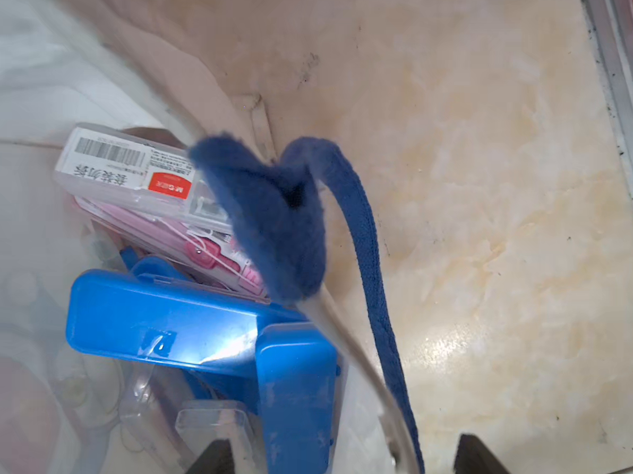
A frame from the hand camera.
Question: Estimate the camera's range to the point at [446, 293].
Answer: about 29.7 centimeters

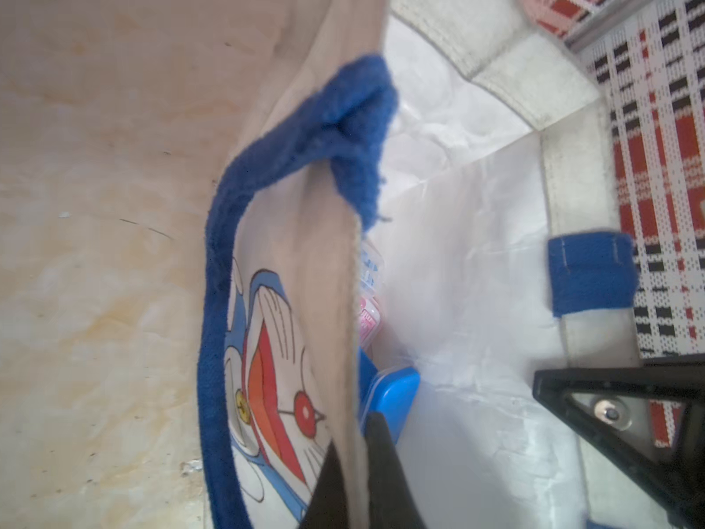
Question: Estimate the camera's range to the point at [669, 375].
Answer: about 13.0 centimeters

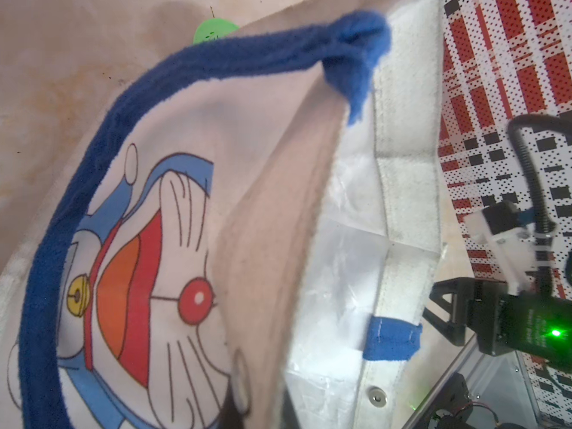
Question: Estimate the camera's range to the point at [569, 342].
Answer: about 28.1 centimeters

